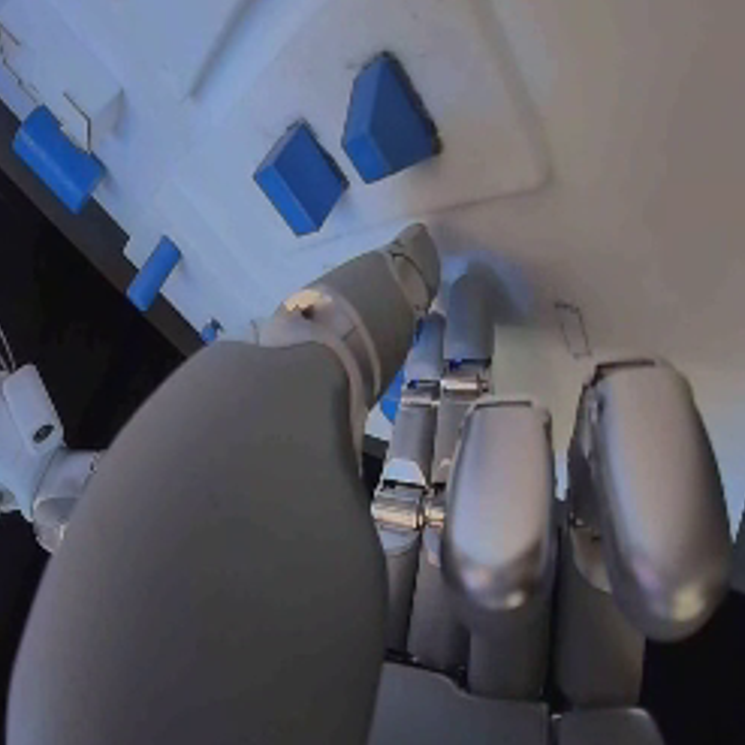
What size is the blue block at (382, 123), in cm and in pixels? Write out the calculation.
True size ≈ 1.9 cm
Edge pixels: (359, 75), (404, 167)
Size in the image = √((404 − 359)² + (167 − 75)²) = 102 px
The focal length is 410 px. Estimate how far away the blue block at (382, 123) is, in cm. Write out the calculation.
Depth = focal length × true size / size in the image = 410 × 1.9 / 102 = 7.6 cm
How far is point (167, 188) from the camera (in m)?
0.189
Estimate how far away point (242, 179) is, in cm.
14.4
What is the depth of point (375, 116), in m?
0.072
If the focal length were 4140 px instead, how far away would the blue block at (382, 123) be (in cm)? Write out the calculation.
Depth = focal length × true size / size in the image = 4140 × 1.9 / 102 = 77.1 cm
